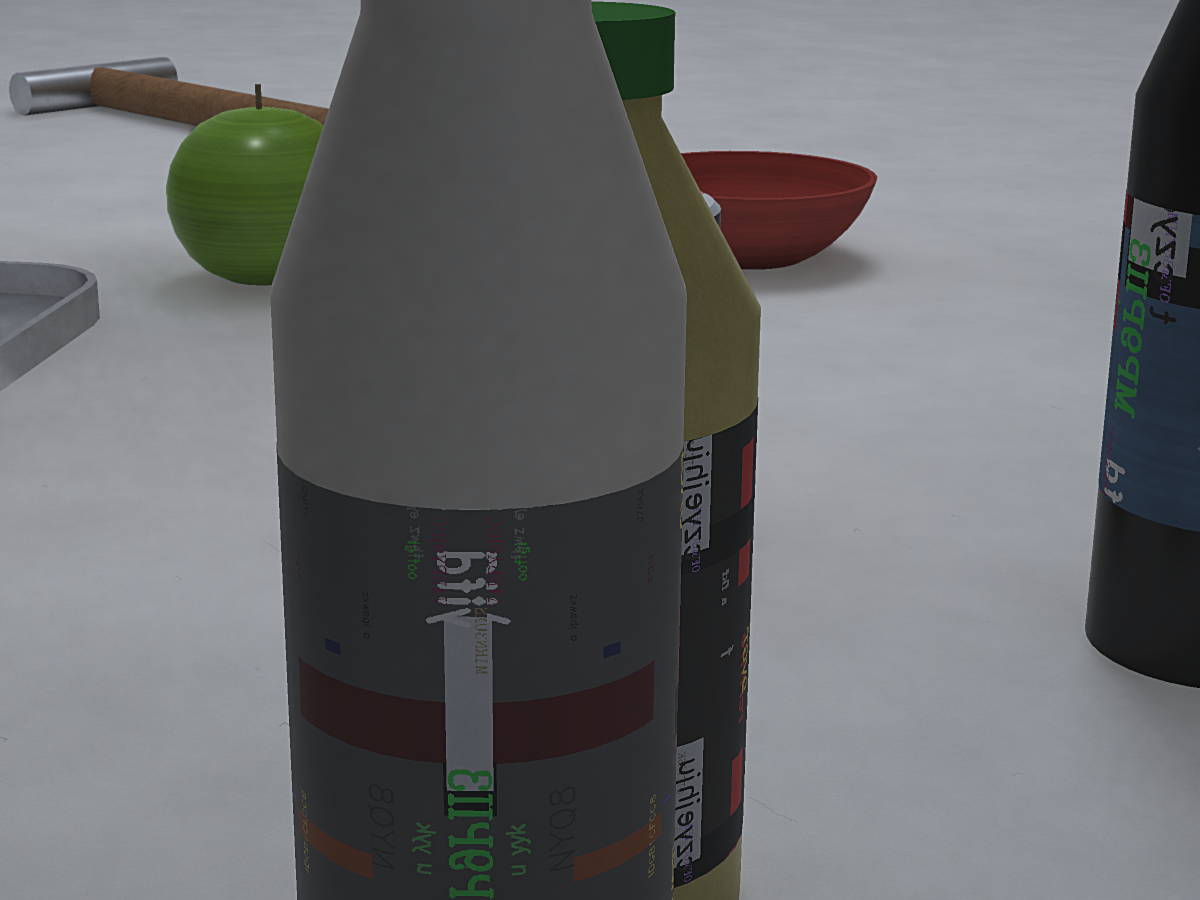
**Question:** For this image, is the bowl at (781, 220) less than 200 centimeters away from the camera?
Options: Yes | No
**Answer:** Yes

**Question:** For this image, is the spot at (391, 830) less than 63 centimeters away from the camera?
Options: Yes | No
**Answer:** Yes

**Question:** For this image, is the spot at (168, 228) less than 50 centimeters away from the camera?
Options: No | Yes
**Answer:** No

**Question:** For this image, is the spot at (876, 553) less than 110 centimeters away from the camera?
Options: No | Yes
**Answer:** Yes

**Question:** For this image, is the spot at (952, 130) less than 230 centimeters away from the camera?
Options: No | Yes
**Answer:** Yes

